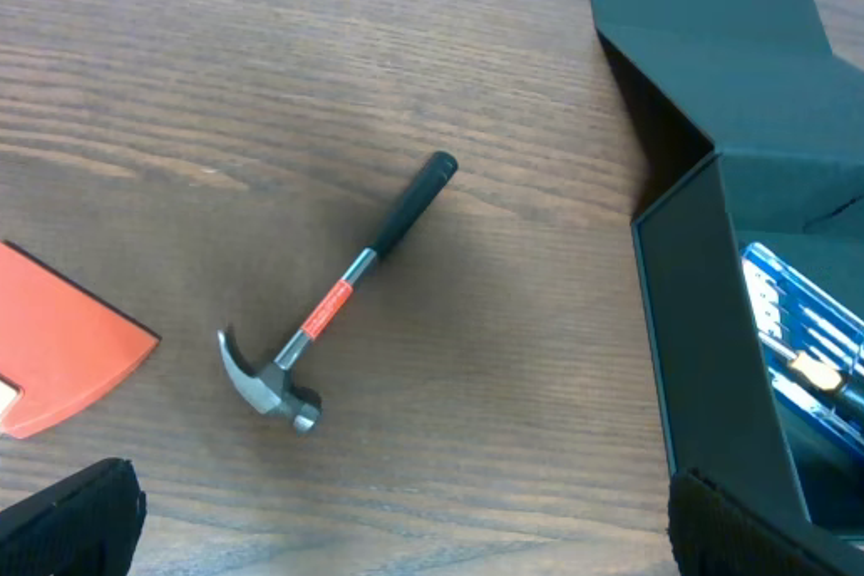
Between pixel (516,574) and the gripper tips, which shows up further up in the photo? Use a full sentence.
The gripper tips are further up in the photo.
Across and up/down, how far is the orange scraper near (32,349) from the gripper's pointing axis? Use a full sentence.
To line the gripper up with the orange scraper near (32,349) in its own frame, it should move 177mm left and 61mm down.
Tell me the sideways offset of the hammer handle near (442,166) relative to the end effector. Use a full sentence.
Seen from the wrist camera, the hammer handle near (442,166) is offset from the fingertips by 21mm right.
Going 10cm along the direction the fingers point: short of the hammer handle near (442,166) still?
yes
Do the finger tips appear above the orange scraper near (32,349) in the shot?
No.
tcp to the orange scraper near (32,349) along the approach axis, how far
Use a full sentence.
Along the tool axis, the orange scraper near (32,349) sits beyond the tool tip by 148mm.
